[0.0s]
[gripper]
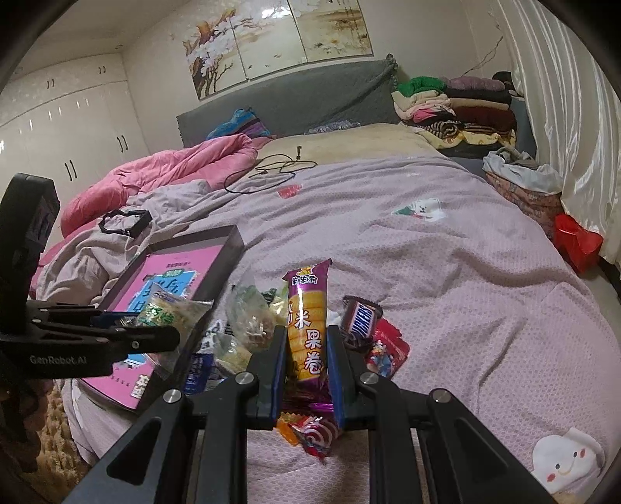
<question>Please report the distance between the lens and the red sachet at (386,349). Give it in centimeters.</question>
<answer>16.0</answer>
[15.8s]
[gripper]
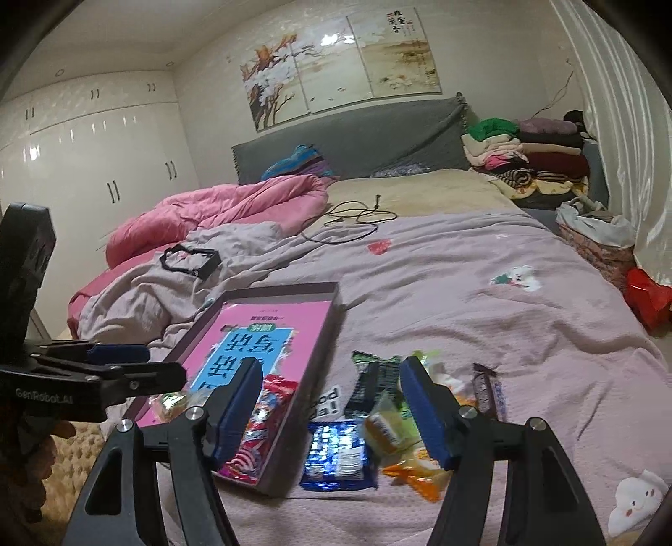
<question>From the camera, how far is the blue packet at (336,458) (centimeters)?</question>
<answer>17.7</answer>
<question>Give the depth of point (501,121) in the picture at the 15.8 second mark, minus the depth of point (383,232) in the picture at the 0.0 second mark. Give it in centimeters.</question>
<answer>85.4</answer>
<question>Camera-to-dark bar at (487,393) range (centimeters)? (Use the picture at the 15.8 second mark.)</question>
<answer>18.2</answer>
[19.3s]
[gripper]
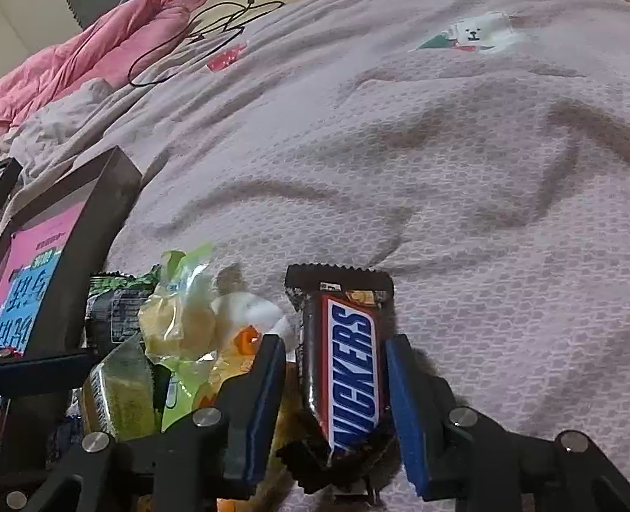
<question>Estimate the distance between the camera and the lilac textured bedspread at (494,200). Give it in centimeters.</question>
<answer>13.9</answer>
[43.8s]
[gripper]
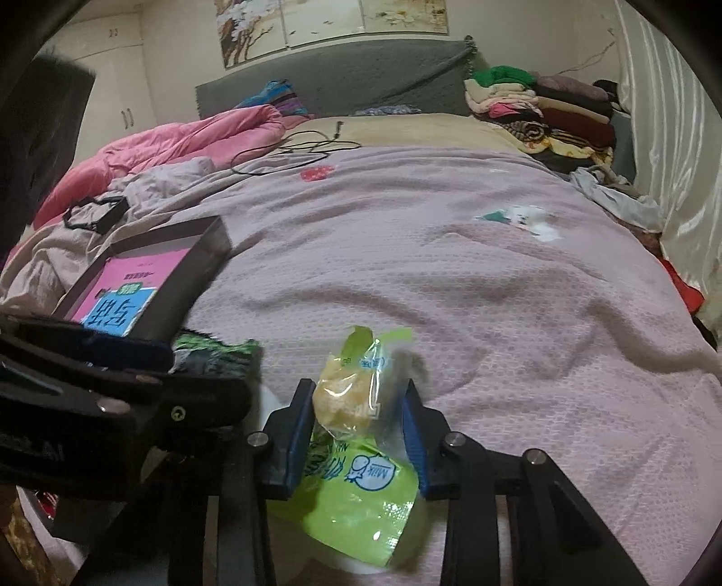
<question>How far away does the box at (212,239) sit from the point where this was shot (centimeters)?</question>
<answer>22.0</answer>
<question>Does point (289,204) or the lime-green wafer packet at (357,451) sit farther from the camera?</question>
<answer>point (289,204)</answer>
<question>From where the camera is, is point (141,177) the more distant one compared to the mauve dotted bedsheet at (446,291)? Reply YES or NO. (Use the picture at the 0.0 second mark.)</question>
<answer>YES</answer>
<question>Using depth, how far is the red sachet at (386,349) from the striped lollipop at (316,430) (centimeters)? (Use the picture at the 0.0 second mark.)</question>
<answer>7.6</answer>
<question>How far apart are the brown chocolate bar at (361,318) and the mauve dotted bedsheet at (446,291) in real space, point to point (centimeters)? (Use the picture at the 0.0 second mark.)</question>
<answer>10.5</answer>
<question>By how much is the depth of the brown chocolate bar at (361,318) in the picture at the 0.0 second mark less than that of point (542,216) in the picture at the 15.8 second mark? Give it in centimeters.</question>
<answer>89.1</answer>
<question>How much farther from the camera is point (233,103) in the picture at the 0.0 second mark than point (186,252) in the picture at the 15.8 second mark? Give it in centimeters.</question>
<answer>116.1</answer>
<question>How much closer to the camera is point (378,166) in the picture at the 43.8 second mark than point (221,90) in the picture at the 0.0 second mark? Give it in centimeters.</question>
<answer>141.1</answer>
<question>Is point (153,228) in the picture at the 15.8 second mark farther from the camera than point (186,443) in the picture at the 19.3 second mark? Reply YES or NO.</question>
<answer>YES</answer>
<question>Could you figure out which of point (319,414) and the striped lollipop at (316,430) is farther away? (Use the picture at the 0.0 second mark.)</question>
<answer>striped lollipop at (316,430)</answer>
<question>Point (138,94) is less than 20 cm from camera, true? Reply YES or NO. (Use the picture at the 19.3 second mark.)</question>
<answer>NO</answer>
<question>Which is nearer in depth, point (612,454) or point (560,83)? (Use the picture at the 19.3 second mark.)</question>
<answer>point (612,454)</answer>
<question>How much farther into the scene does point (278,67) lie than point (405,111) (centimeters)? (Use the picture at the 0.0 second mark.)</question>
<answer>25.5</answer>
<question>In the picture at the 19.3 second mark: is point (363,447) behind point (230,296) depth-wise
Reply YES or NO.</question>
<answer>NO</answer>
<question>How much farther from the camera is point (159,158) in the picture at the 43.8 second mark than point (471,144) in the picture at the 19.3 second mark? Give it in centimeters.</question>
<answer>45.5</answer>
